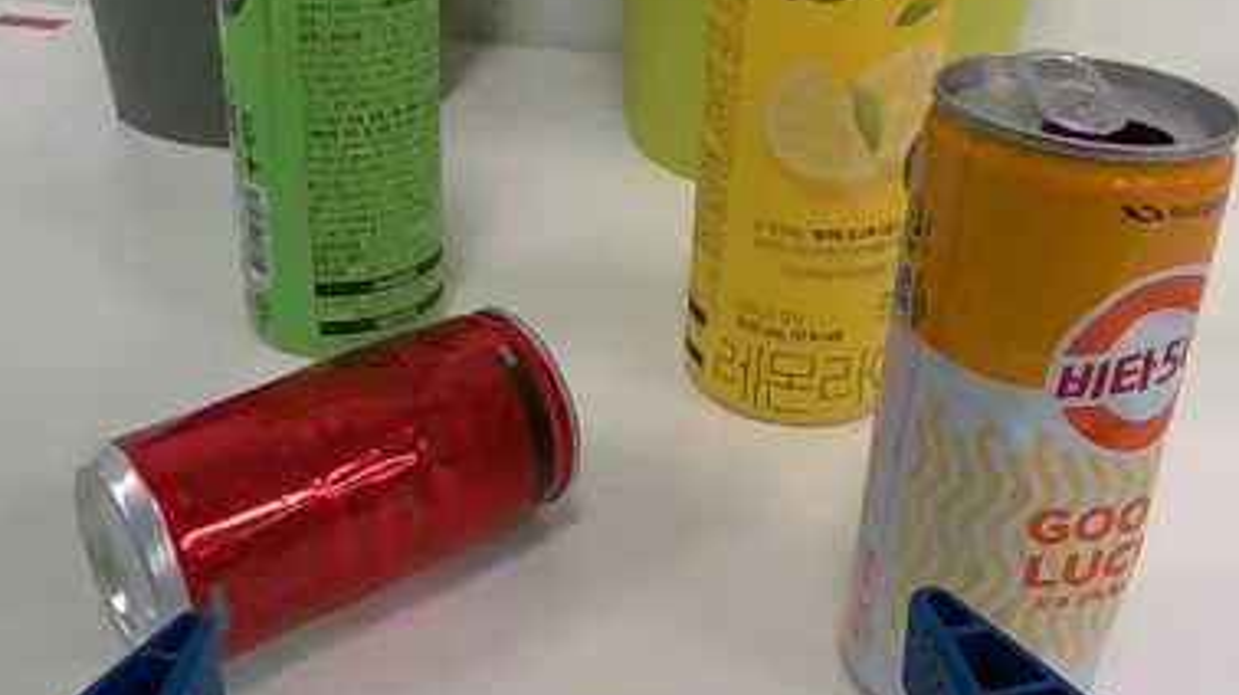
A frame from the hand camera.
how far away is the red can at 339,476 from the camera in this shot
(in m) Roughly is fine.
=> 0.27
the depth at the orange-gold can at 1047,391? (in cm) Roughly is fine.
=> 22
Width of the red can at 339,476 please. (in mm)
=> 52
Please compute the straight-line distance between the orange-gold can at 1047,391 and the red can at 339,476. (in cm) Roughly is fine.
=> 14
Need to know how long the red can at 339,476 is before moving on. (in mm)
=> 110
